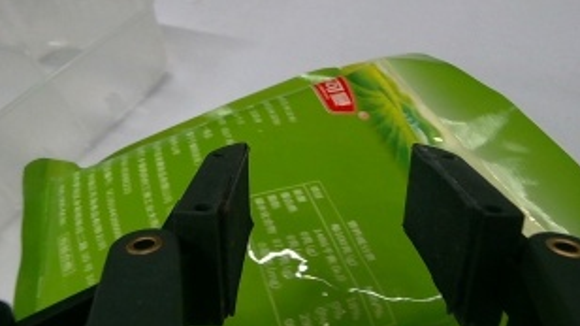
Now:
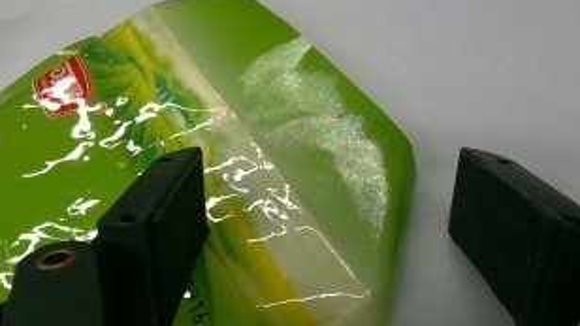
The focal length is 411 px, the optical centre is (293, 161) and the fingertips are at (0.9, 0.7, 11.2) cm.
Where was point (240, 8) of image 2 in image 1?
[455, 77]
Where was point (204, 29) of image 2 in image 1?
[430, 84]
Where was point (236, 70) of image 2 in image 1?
[464, 117]
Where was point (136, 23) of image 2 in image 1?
[379, 67]
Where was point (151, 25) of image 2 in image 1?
[389, 71]
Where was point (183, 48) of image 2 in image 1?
[416, 92]
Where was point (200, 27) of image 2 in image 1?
[427, 82]
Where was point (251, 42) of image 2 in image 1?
[470, 102]
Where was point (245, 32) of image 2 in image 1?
[464, 94]
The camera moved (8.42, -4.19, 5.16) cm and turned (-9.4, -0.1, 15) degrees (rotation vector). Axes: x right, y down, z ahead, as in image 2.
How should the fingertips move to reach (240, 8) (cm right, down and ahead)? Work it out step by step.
In image 1: (455, 77)
Lens distortion: small
With the camera's turn undone = (455, 77) rotated by (9.4, 0.1, -15) degrees = (427, -38)
Shift in x = 427 - 240 = 187 px
Pixels from centre = 427 - 293 = 134 px
Depth = (focal length * move right - pixels from centre * move ahead) / shift = (411 * 8.42 - 134 * 5.16) / 187 = (3460.62 - 691.44) / 187 = 2769.18 / 187 = 14.8 cm
Right of the camera = (x - centre x) * depth / focal length = (240 - 293) * 14.8 / 411 = -1.9 cm
Down from the camera = (y - centre y) * depth / focal length = (8 - 161) * 14.8 / 411 = -5.5 cm
From the fingertips = (right, down, depth) - fingertips = (-1.9, -5.5, 14.8) - (0.9, 0.7, 11.2) = (-2.8, -6.2, 3.6) cm
Between the fingers? no
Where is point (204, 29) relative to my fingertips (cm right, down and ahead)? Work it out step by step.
In image 1: (430, 84)
Lens distortion: small
With the camera's turn undone = (430, 84) rotated by (9.4, 0.1, -15) degrees = (403, -24)
Shift in x = 403 - 204 = 199 px
Pixels from centre = 403 - 293 = 110 px
Depth = (focal length * move right - pixels from centre * move ahead) / shift = (411 * 8.42 - 110 * 5.16) / 199 = (3460.62 - 567.6) / 199 = 2893.02 / 199 = 14.5 cm
Right of the camera = (x - centre x) * depth / focal length = (204 - 293) * 14.5 / 411 = -3.1 cm
Down from the camera = (y - centre y) * depth / focal length = (29 - 161) * 14.5 / 411 = -4.7 cm
From the fingertips = (right, down, depth) - fingertips = (-3.1, -4.7, 14.5) - (0.9, 0.7, 11.2) = (-4.0, -5.4, 3.3) cm
Between the fingers? no
